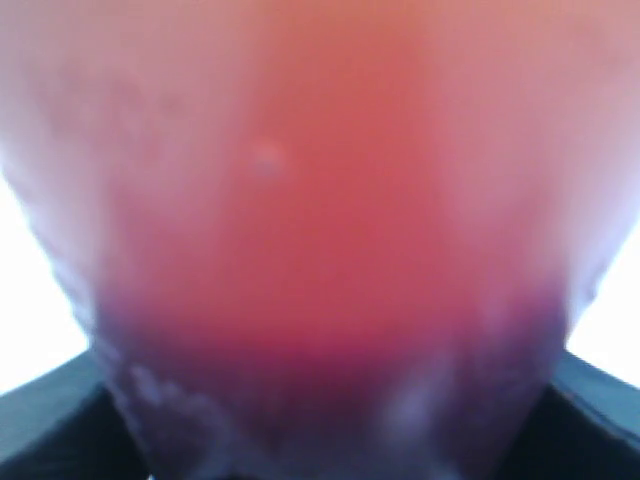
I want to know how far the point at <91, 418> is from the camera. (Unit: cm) 7.2 cm.
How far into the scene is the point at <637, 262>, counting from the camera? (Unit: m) 0.166 m.
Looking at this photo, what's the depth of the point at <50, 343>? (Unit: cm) 14.1 cm.
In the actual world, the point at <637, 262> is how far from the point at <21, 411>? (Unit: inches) 7.0 in.
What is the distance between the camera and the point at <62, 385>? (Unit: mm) 74 mm.
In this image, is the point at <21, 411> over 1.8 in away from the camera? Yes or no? Yes.
